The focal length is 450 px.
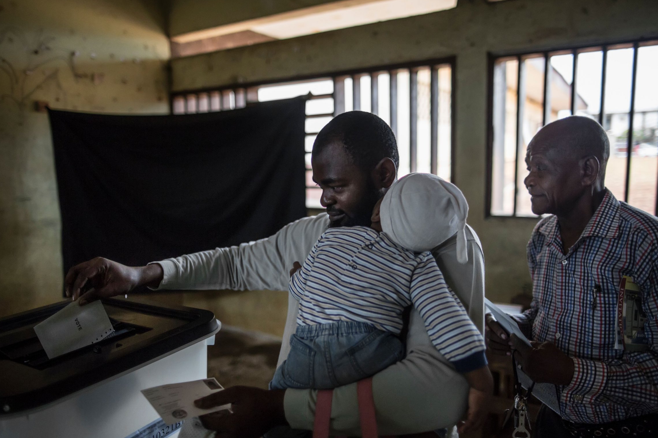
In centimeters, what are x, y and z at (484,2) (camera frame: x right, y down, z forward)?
(100, -140, 288)

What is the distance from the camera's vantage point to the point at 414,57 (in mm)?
3195

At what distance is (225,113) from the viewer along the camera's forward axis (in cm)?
342

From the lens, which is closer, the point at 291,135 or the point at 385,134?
the point at 385,134

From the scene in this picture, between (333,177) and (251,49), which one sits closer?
(333,177)

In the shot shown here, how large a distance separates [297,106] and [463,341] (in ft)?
8.69

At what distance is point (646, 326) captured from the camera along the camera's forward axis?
1.21m

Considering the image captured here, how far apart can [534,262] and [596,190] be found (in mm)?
339

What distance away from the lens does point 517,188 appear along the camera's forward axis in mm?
2940

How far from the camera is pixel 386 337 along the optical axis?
1.04 meters

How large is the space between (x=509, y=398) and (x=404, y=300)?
1891 mm

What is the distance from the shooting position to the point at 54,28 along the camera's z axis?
11.7 ft

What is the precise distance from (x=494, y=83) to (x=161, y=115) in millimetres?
2426

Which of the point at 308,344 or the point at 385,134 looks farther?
the point at 385,134

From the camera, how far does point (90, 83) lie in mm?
3829

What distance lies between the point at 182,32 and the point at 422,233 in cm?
406

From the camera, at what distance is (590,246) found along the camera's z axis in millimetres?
1317

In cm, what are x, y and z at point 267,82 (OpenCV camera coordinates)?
(-53, -118, 390)

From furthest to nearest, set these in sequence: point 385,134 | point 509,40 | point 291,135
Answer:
point 291,135, point 509,40, point 385,134

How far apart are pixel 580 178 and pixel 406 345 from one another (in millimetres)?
804

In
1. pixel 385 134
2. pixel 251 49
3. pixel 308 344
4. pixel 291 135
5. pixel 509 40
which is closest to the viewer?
pixel 308 344

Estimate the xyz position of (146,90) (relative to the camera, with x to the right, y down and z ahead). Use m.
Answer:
(-1.72, -1.21, 4.27)

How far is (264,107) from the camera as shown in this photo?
3343 millimetres
